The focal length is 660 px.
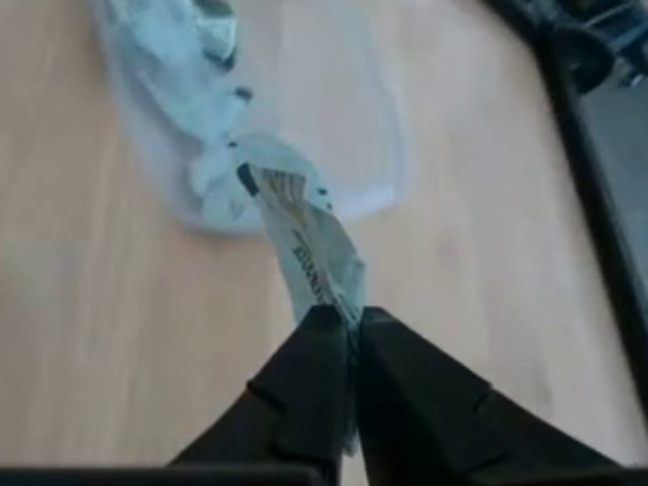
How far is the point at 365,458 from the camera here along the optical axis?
9.6 cm

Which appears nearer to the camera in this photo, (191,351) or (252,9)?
(191,351)

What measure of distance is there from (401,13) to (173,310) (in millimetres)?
307

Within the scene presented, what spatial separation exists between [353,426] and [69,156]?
0.438ft

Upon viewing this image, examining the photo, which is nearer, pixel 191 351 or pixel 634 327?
pixel 191 351

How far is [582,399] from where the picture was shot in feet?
1.22

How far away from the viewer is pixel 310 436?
0.06 metres

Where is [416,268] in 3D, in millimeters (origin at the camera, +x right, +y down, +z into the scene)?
(41, 11, 304)

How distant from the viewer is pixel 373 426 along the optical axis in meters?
0.09

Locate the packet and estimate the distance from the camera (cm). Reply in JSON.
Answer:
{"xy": [320, 290], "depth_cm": 11.0}

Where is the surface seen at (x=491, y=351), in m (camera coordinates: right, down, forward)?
(0.079, 0.052, 0.321)

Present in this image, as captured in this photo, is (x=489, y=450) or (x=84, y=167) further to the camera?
(x=84, y=167)

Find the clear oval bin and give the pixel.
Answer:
(260, 75)

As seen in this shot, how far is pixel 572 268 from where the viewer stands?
447 millimetres

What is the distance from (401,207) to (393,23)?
0.499ft

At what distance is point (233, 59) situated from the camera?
0.863ft

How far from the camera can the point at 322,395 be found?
0.239ft

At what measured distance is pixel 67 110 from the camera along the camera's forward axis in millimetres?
196

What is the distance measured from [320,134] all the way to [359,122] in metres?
0.04
